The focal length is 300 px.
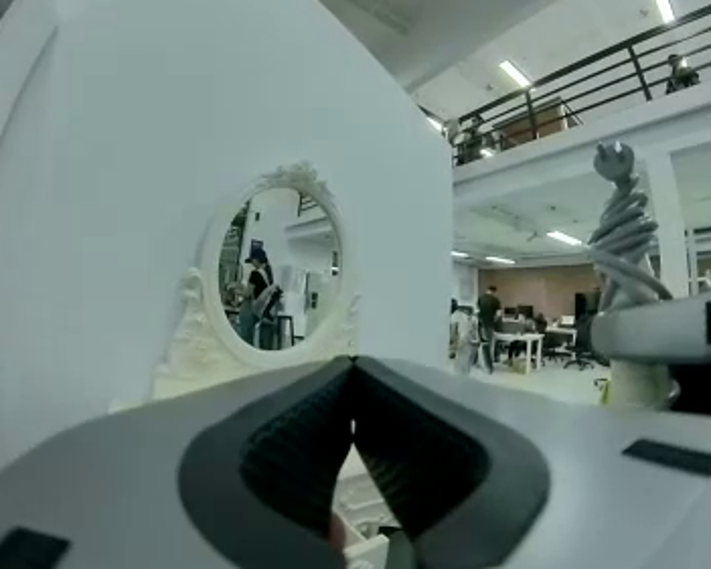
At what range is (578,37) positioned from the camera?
3.143 metres

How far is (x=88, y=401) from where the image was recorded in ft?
2.270

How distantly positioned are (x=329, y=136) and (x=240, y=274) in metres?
0.633

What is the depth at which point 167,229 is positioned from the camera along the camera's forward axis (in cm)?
80.2

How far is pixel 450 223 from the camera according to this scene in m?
1.533

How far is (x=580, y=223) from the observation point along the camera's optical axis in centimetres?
444.6

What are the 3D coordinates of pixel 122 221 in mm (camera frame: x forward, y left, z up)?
(729, 667, 148)

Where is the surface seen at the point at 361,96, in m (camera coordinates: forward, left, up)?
(1.185, -0.033, 0.836)

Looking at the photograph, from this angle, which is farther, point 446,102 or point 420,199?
point 446,102

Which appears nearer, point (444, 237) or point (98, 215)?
point (98, 215)

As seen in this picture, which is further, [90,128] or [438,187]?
[438,187]

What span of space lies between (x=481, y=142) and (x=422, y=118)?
8.245ft

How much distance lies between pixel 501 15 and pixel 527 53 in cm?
131.8

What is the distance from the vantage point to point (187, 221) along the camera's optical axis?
32.83 inches

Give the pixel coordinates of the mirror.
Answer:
(280,272)

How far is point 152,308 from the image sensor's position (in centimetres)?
79.4

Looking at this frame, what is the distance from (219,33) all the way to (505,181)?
10.189 ft

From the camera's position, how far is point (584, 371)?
480.0 cm
